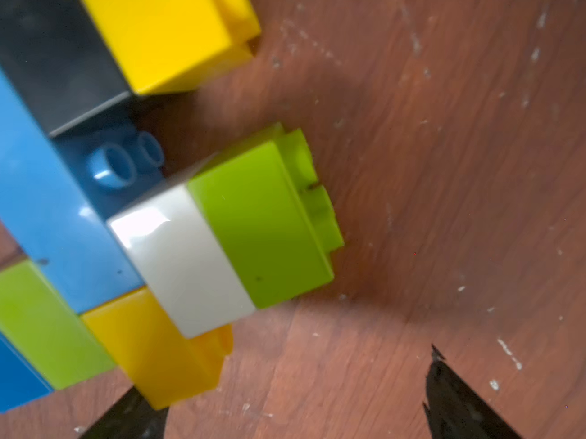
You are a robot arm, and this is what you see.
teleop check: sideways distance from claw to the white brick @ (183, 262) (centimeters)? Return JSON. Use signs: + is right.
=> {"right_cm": -2.6}
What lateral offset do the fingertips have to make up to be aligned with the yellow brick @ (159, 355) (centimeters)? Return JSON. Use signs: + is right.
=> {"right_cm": -3.5}
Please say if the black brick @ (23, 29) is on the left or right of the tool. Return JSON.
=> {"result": "left"}
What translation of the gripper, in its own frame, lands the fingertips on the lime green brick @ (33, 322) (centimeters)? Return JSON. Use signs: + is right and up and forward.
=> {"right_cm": -6.9, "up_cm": 3.1, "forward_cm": -0.7}
